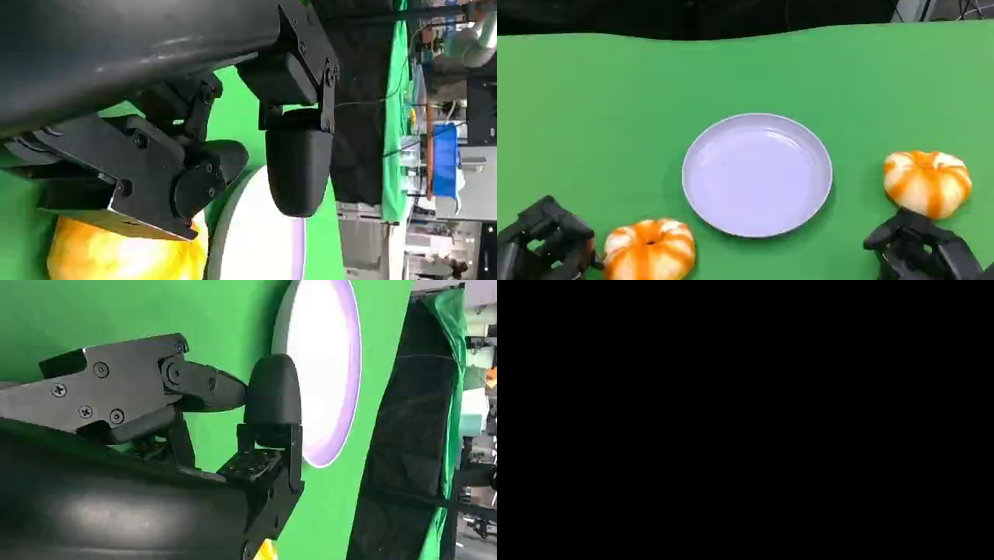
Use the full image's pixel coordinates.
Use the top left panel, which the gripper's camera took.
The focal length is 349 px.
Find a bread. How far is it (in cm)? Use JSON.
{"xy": [114, 277], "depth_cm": 15.4}
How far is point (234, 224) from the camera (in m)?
0.317
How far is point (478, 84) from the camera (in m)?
2.346
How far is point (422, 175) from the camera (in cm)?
114.7
